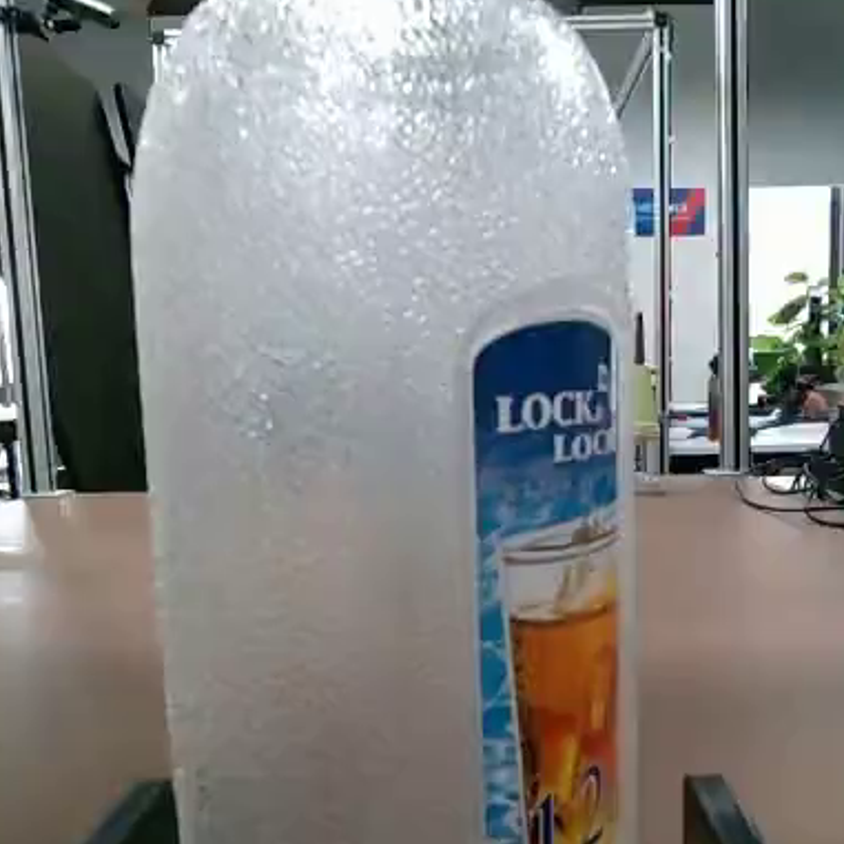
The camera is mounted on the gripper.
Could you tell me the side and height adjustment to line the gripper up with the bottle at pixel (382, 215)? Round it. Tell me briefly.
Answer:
I'd say 1 cm left and 10 cm up.
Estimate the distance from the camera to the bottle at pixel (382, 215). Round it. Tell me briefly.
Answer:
Looks like 12 cm.
